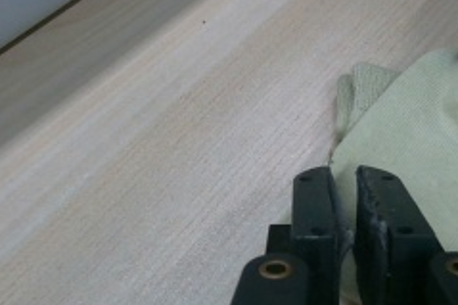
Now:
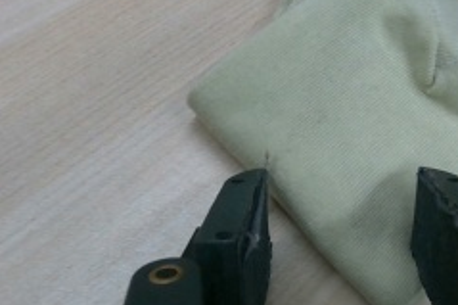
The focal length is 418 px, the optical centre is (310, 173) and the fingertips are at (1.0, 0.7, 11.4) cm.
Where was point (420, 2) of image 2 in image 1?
out of view
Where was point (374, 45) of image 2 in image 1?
[443, 137]
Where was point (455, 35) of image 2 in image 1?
out of view
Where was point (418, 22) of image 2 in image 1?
out of view
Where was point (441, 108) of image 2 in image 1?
out of view
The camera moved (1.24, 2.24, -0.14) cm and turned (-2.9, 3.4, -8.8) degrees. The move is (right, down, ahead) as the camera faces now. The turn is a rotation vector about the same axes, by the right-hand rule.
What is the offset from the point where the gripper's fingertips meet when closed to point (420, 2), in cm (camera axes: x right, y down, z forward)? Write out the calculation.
Match in image 1: out of view, so can't triangulate
Depth by eye ≈ 10.6 cm
Right of the camera = (x - centre x) · depth / focal length = (420 - 310) · 10.6 / 418 = 2.8 cm
Down from the camera = (y - centre y) · depth / focal length = (2 - 173) · 10.6 / 418 = -4.3 cm
From the fingertips = (right, down, depth) - fingertips = (2.8, -4.3, 10.6) - (1.0, 0.7, 11.4) = (1.8, -5.0, -0.8) cm
Between the fingers? no
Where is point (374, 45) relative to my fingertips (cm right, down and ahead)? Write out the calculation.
Match in image 1: (443, 137)
Lens distortion: small
Corrected for the turn = (443, 137) rotated by (2.9, -3.4, 8.8) degrees = (422, 135)
Parallax in y = 135 - 45 = 90 px
Pixels from centre = 135 - 173 = -38 px
Depth = (focal length · move down - pixels from centre · move ahead) / parallax = (418 · 2.24 - (-38) · (-0.14)) / 90 = (936.32 - 5.32) / 90 = 931 / 90 = 10.3 cm
Right of the camera = (x - centre x) · depth / focal length = (374 - 310) · 10.3 / 418 = 1.6 cm
Down from the camera = (y - centre y) · depth / focal length = (45 - 173) · 10.3 / 418 = -3.2 cm
From the fingertips = (right, down, depth) - fingertips = (1.6, -3.2, 10.3) - (1.0, 0.7, 11.4) = (0.6, -3.9, -1.1) cm
Between the fingers? no
